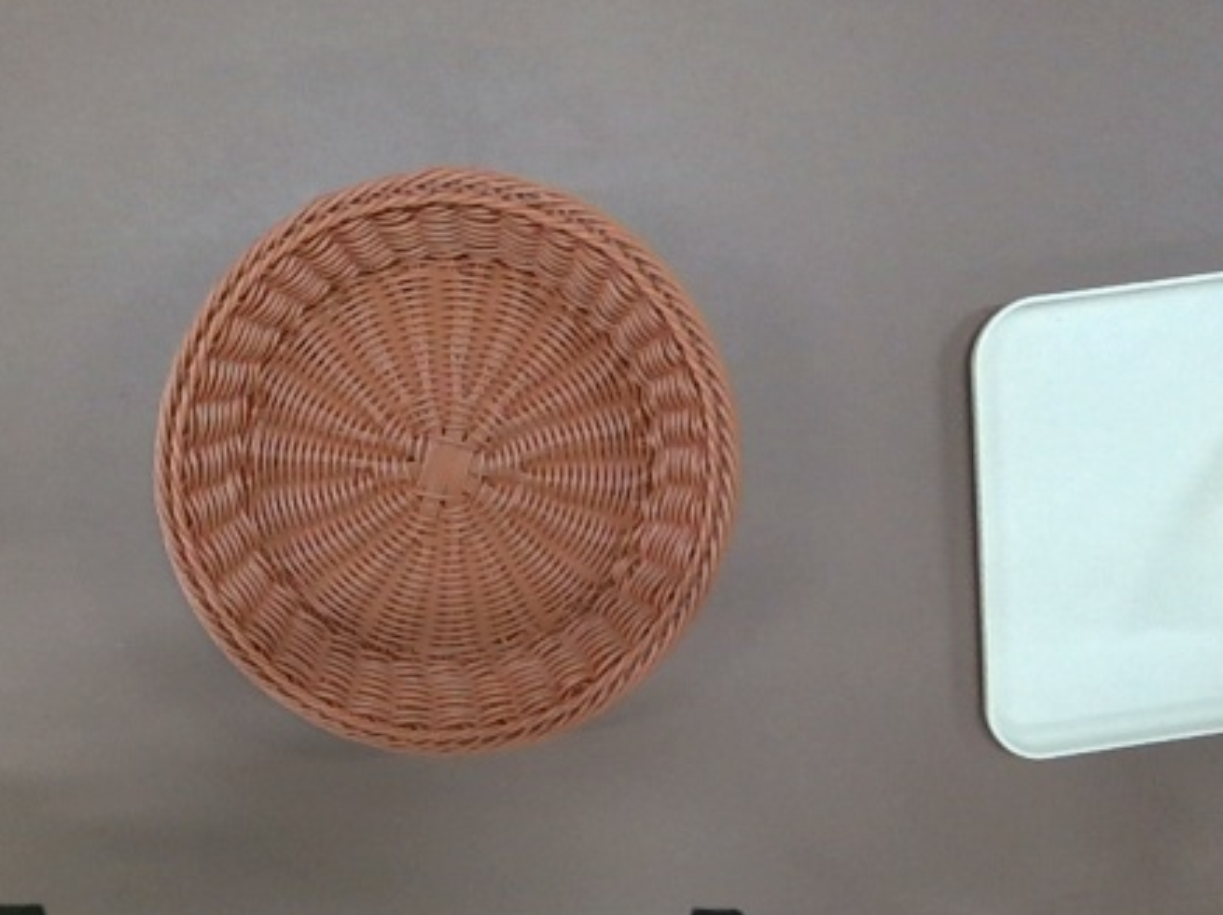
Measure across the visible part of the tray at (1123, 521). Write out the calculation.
True size ≈ 26.7 cm
Edge pixels: (1155, 280), (1173, 738)
Apparent size = sqrt((1173 - 1155)^2 + (738 - 280)^2) = 458 px
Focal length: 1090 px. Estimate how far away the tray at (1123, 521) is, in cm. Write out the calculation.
Depth = focal length * true size / apparent size = 1090 * 26.7 / 458 = 63.5 cm
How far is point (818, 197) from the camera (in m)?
0.580
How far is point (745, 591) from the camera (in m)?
0.619
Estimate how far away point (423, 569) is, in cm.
59.7
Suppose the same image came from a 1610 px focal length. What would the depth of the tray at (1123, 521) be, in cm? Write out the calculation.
Depth = focal length * true size / apparent size = 1610 * 26.7 / 458 = 93.9 cm
